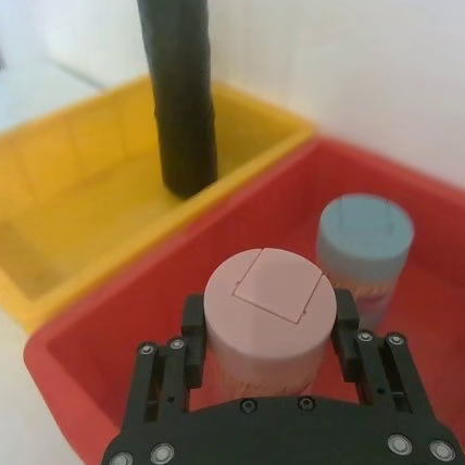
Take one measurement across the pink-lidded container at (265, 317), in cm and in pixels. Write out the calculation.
Physical size ≈ 4.4 cm
Edges: (207, 326), (335, 316)
Size in pixels = √((335 − 207)² + (326 − 316)²) = 128 px
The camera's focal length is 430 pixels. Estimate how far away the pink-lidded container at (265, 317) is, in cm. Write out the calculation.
Distance = focal length × physical size ÷ size in pixels = 430 × 4.4 ÷ 128 = 14.8 cm
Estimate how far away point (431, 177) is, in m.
0.282
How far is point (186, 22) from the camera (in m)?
0.261
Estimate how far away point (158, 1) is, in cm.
25.3
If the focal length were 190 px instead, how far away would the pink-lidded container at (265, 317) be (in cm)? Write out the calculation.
Distance = focal length × physical size ÷ size in pixels = 190 × 4.4 ÷ 128 = 6.5 cm
